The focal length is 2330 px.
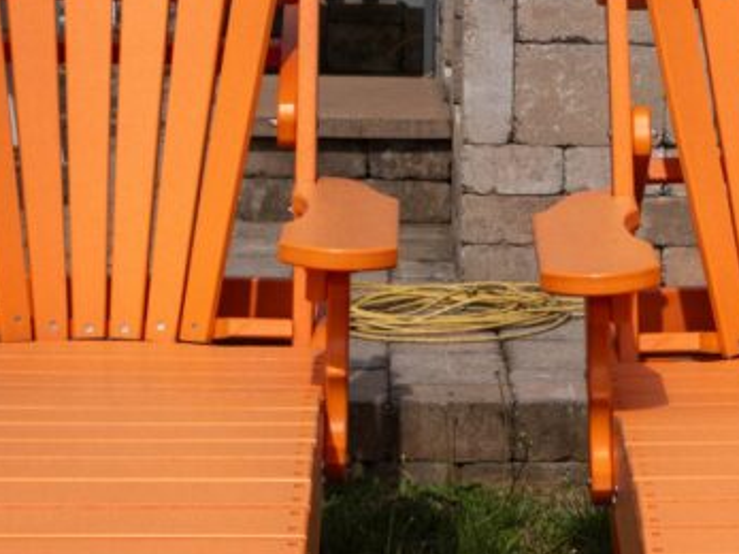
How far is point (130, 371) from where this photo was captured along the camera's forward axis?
3216mm

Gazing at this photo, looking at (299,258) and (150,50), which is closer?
(299,258)

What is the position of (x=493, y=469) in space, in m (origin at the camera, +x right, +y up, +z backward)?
(0.21, -0.33, -3.96)

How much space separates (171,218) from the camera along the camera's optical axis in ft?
11.5

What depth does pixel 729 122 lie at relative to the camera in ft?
11.3

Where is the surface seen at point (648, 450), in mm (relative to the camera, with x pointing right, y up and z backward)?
(335, -209, -2783)

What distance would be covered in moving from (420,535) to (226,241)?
561 millimetres

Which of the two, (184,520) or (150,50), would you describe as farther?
(150,50)

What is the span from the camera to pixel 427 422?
3.94 metres

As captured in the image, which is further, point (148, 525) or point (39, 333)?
point (39, 333)

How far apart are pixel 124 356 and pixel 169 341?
5.6 inches

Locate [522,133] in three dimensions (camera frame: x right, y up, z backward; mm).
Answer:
(335, 314, -5080)

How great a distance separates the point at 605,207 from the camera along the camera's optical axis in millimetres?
3124

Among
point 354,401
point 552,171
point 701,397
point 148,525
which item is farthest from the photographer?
point 552,171

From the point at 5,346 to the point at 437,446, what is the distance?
89cm

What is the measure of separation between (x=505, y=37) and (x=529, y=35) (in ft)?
0.17

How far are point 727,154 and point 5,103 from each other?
3.55ft

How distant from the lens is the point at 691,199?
3403mm

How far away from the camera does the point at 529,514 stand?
376cm

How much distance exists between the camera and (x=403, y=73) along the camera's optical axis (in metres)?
7.38

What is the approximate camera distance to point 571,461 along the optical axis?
395 cm

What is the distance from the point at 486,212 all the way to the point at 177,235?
5.69 ft

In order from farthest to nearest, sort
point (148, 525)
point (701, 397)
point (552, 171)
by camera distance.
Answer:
point (552, 171) → point (701, 397) → point (148, 525)
